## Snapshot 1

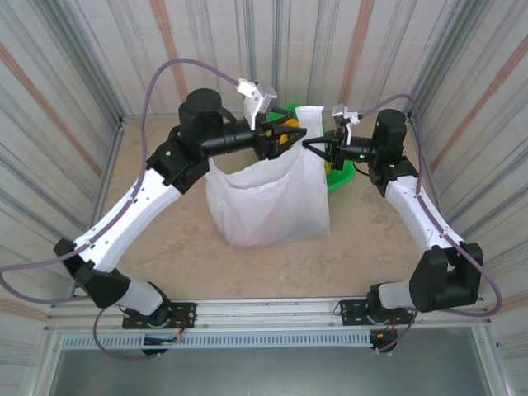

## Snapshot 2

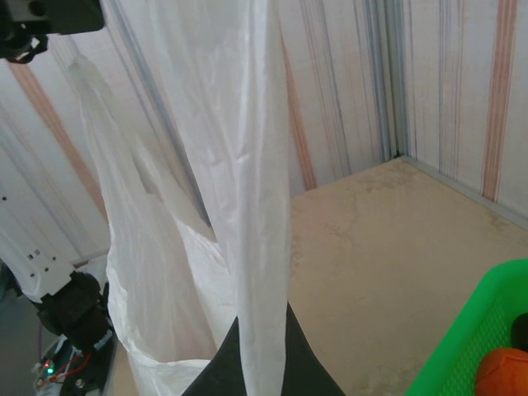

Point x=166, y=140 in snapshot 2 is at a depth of 0.77m.
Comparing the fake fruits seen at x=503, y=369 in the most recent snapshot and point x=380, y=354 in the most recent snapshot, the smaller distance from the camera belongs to the fake fruits seen at x=503, y=369 in the most recent snapshot.
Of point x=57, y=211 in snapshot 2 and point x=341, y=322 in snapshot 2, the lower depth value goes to point x=341, y=322 in snapshot 2.
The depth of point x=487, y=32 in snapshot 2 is 0.52m.
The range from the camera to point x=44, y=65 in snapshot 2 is 0.65m.
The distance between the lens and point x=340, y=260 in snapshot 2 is 0.59m.
